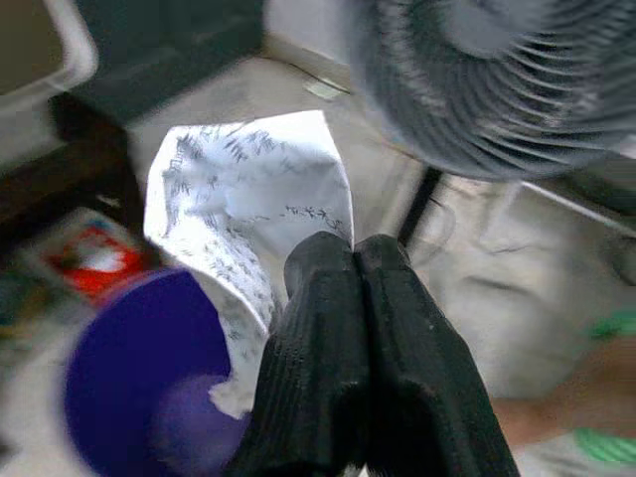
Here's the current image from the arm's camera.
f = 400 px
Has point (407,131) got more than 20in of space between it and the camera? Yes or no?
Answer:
No.
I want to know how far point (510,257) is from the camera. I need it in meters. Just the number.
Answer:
1.014
